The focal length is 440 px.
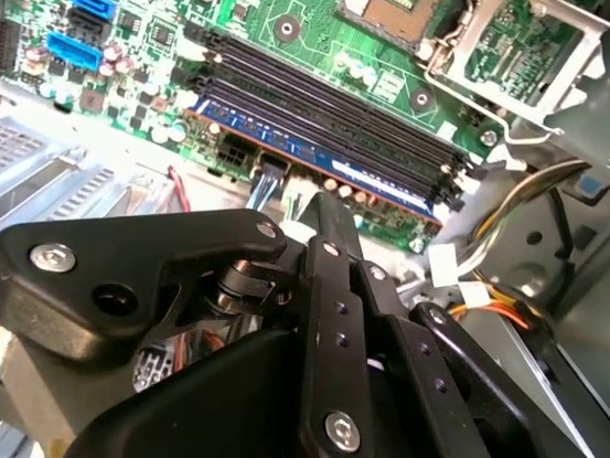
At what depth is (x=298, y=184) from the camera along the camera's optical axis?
0.22 metres

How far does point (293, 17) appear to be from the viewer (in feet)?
0.66

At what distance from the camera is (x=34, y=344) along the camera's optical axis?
0.209ft

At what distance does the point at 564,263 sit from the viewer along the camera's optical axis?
0.920 ft

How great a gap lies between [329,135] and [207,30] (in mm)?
75

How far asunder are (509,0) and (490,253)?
145 millimetres

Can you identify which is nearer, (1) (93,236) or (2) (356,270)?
(1) (93,236)

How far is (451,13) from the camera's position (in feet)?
0.66

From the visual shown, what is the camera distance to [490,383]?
0.10 m

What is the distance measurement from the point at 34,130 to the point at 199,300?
18.3 cm

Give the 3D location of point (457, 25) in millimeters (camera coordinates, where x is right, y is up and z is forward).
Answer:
(72, 95, 204)

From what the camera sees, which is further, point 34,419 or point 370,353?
point 370,353

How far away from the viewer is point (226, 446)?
0.198ft

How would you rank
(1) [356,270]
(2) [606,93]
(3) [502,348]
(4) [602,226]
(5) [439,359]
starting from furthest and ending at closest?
(4) [602,226] > (3) [502,348] > (2) [606,93] > (1) [356,270] > (5) [439,359]

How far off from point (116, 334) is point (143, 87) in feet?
0.60

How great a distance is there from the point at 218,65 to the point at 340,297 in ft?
0.49

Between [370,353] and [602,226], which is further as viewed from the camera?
[602,226]

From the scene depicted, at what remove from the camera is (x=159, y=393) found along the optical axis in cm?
6.3

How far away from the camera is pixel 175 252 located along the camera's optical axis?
0.280ft

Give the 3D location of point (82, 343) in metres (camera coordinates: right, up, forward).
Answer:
(-0.032, -0.016, 0.062)

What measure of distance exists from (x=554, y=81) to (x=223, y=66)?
0.15m

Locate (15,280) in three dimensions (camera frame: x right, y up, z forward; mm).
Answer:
(-41, -7, 61)

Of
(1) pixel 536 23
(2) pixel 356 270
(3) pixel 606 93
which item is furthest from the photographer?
(1) pixel 536 23
